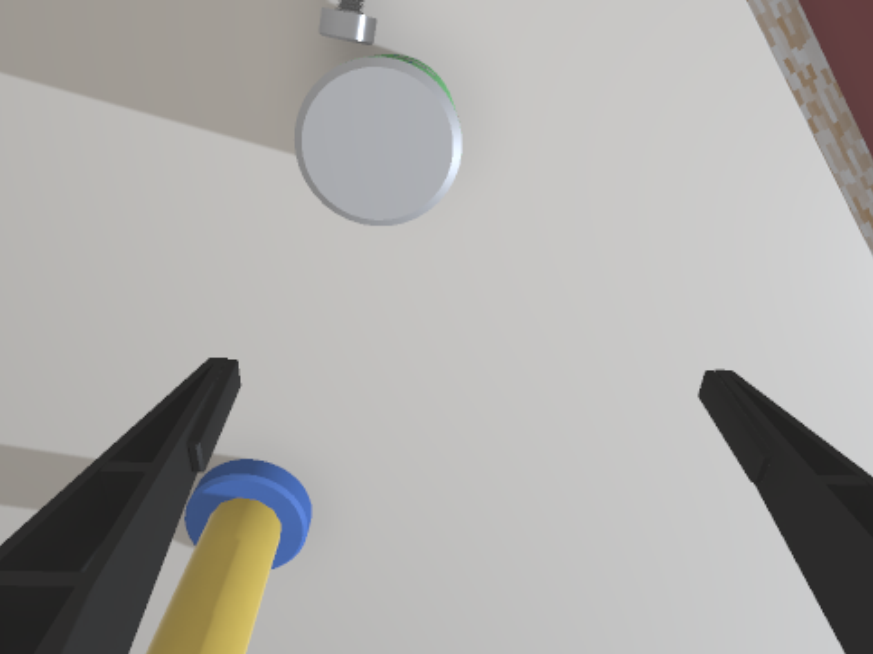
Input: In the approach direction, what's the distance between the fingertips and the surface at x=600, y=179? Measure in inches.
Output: 11.2 inches.
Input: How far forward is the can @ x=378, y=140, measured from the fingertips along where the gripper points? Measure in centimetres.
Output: 18.3 centimetres.
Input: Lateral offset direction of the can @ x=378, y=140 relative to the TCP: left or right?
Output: Left.
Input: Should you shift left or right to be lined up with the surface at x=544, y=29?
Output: Right.
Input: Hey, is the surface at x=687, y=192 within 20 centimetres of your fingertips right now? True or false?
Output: False.
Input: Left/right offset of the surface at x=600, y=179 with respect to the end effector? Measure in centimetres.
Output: Right: 10.1 centimetres.
